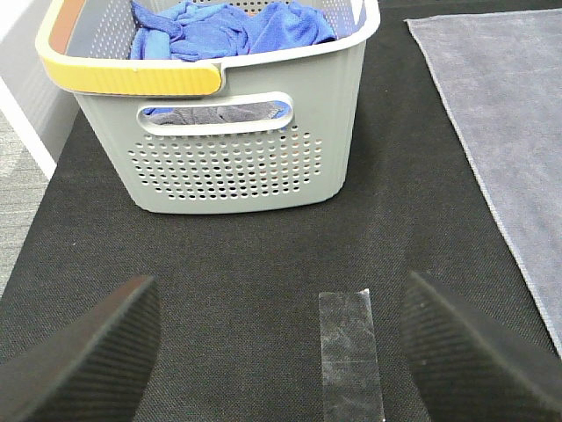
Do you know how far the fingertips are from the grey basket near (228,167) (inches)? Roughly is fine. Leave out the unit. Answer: 11
